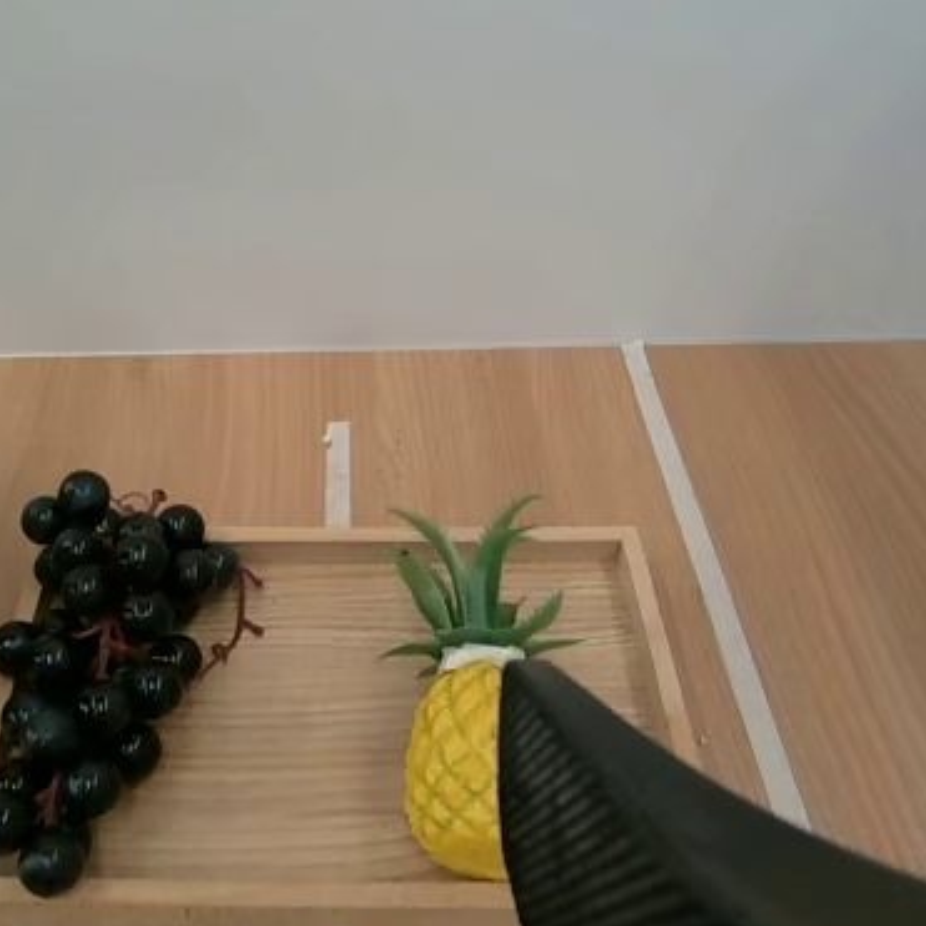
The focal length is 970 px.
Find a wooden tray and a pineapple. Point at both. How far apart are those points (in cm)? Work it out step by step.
Wooden tray: pixel (268, 827), depth ≈ 34.2 cm
Pineapple: pixel (450, 767), depth ≈ 30.0 cm
Difference in the image plane ≈ 7.0 cm
Depth difference = 34.2 − 30.0 = 4.2 cm
Total distance = √(difference in the image plane² + depth difference²) = √(7.0² + 4.2²) = 8.2 cm
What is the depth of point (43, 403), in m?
0.521
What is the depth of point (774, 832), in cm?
7.4
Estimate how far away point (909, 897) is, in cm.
6.3
